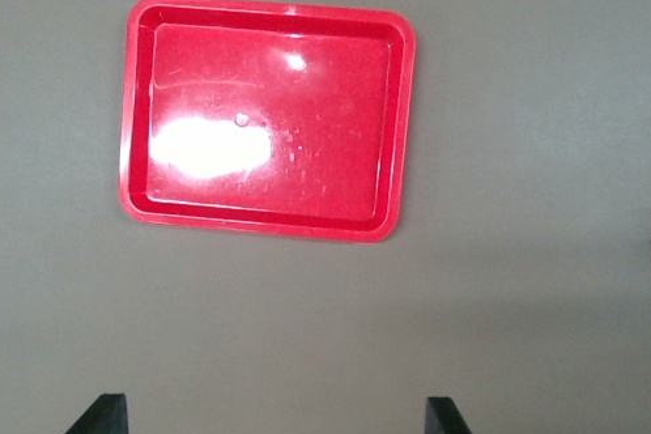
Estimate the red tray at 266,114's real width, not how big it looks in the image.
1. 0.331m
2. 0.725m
1.
